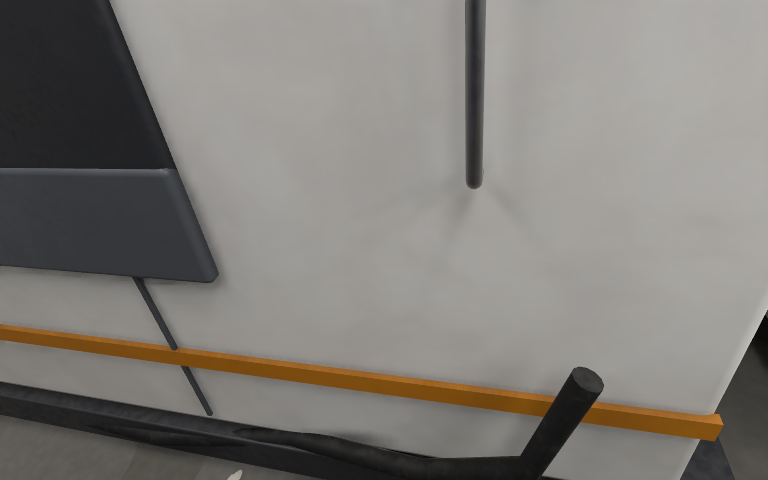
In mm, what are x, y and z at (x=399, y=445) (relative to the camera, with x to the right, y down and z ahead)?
(53, 706, 1520)

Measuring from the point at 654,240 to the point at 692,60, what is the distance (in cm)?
33.9

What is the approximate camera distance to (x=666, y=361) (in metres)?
1.035

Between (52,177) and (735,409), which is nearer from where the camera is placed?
(52,177)

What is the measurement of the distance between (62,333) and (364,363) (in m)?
1.161

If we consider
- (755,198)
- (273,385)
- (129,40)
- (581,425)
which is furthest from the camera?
(273,385)

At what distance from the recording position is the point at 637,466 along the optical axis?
1.280 m

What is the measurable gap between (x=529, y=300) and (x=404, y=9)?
0.672 metres

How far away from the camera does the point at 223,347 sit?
1.434m

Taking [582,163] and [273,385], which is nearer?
[582,163]

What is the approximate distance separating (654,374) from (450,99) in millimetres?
828

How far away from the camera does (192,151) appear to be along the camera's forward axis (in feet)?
3.324

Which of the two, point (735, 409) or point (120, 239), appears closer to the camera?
point (120, 239)

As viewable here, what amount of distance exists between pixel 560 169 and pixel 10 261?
62.84 inches

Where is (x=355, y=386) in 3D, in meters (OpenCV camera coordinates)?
(-0.087, 0.447, 1.350)

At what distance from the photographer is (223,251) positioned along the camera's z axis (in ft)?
3.863

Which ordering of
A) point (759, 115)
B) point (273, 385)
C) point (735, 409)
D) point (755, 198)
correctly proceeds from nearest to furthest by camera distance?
point (759, 115) → point (755, 198) → point (273, 385) → point (735, 409)

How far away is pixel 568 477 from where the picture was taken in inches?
54.80

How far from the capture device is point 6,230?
4.216 ft

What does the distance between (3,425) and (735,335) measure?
2.847 metres

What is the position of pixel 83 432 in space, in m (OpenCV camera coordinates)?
(-1.352, 0.866, 1.990)

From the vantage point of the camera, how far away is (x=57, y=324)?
160.1 cm

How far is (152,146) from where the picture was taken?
998mm
